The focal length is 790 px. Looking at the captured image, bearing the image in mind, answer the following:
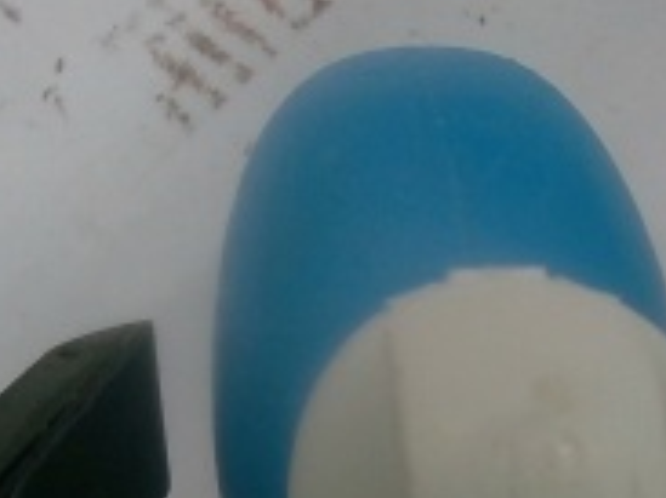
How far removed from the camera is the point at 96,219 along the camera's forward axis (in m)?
0.24

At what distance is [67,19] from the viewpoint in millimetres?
251

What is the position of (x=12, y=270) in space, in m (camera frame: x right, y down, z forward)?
(-0.095, 0.007, 0.243)

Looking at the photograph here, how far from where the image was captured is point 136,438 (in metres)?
0.10

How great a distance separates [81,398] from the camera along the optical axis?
0.08 meters

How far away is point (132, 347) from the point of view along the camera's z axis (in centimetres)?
9.6

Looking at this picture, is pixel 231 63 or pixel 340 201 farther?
pixel 231 63

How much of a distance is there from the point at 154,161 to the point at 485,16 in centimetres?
11.2

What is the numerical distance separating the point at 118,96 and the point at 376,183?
18.7 cm

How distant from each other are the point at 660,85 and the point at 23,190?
20.0 cm

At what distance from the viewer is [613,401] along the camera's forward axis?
4.9 cm

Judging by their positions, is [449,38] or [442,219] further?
[449,38]

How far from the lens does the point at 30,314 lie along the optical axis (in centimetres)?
24.2

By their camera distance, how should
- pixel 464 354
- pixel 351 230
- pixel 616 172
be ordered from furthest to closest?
1. pixel 616 172
2. pixel 351 230
3. pixel 464 354

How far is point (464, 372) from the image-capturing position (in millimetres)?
52

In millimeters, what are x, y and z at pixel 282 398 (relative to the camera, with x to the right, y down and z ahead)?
(-4, 13, 68)

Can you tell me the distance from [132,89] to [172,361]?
84mm

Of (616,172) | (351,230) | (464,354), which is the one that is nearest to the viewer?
(464,354)

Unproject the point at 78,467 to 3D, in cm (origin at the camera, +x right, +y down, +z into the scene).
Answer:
(-2.5, 2.2, 7.9)

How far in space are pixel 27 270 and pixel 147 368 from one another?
0.16 m

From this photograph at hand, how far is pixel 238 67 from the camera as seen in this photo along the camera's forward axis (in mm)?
249

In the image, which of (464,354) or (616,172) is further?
(616,172)

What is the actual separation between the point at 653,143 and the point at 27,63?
195 mm
